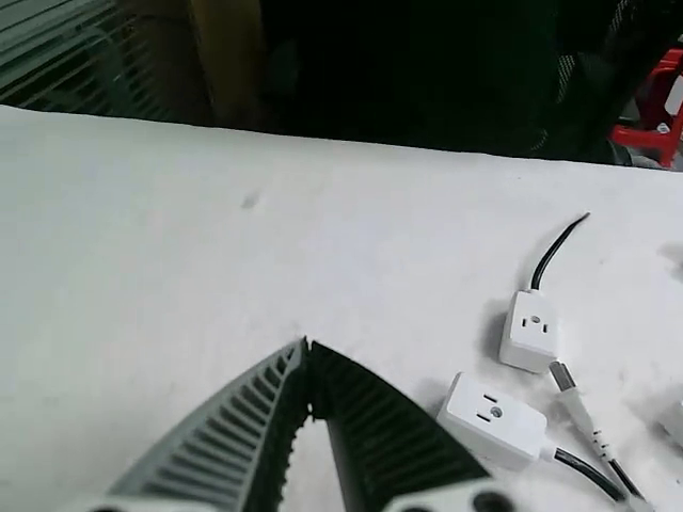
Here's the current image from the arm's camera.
how far point <26, 294> from the loose plug seen at <570, 388>
(1) 57 cm
(2) 34 cm
=> (2)
For this photo, is point <479, 443> or point <26, 294> closer to the camera?
(1) point <479, 443>
(2) point <26, 294>
=> (1)
What's the distance to the loose plug seen at <570, 388> from the camera position?
(1) 4 cm
(2) 25 cm
(3) 13 cm
(4) 7 cm
=> (2)
In this picture, how far from the camera is point <54, 441>?
(1) 40 cm
(2) 15 cm
(3) 25 cm
(4) 9 cm
=> (3)
How far does point <305, 315> lie from the point of view of this shot?
(1) 17 cm
(2) 31 cm
=> (2)
